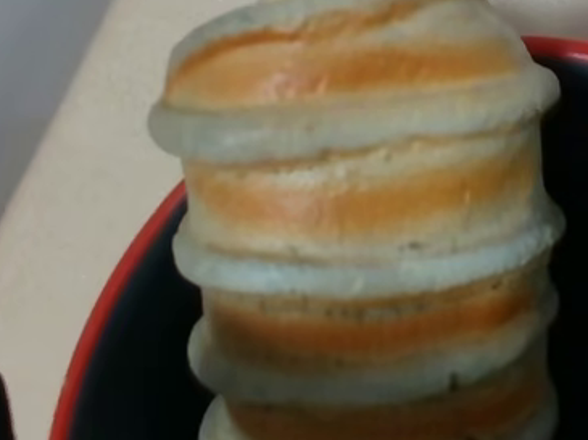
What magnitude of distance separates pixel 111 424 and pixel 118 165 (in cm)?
10.6

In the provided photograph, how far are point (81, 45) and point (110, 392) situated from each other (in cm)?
14.4

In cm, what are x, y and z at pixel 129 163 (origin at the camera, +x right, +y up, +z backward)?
(-4.8, 1.6, -28.9)

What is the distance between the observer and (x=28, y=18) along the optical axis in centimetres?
32.6

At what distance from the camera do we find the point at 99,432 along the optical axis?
0.655ft

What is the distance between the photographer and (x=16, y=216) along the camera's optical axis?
0.304m

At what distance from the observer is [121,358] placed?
20.2cm

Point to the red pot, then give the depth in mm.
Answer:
(92, 347), 199 mm

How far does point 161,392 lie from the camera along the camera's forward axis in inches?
8.23

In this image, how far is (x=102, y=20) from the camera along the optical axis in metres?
0.309

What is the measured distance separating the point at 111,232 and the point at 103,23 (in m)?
0.069

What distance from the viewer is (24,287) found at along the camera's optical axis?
0.966ft

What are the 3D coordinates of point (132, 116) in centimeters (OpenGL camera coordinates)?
(-4.7, 3.0, -29.3)

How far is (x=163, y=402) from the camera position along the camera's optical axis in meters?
0.209
